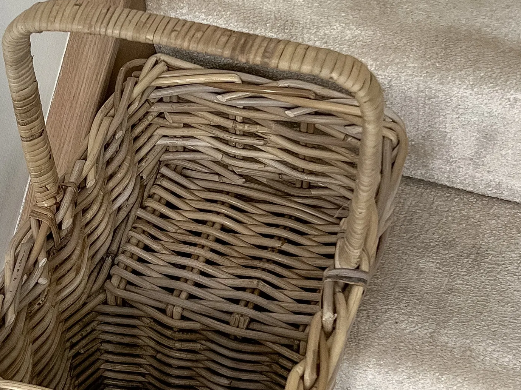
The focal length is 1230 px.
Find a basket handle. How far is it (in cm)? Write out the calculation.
Pixel: (192, 42)
Opposite edges: (2, 45), (382, 125)
Size in the image = √((382 - 2)² + (125 - 45)²) = 388 px
True size ≈ 26.7 cm
Depth = focal length · true size / size in the image = 1230 · 26.7 / 388 = 84.6 cm
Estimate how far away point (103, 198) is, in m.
1.045
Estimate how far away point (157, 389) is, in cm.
112.5
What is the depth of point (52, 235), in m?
0.979
